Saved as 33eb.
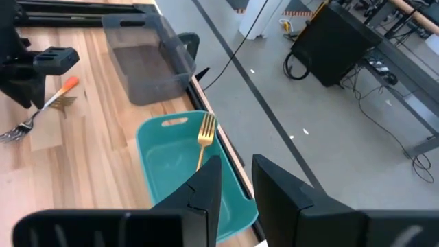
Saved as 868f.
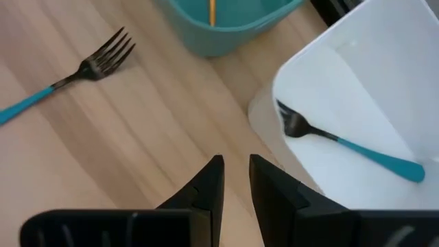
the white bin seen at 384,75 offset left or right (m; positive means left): -0.15
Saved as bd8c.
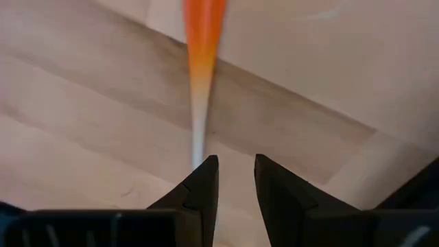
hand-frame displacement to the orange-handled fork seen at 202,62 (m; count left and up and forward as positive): [+0.02, +0.05, +0.01]
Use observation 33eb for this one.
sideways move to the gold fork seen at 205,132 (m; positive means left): +0.03
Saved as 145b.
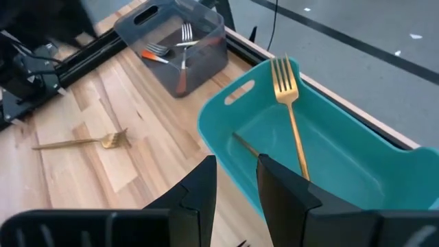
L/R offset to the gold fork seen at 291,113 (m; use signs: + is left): -0.07
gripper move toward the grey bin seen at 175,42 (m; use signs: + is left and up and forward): [+0.10, +0.05, +0.39]
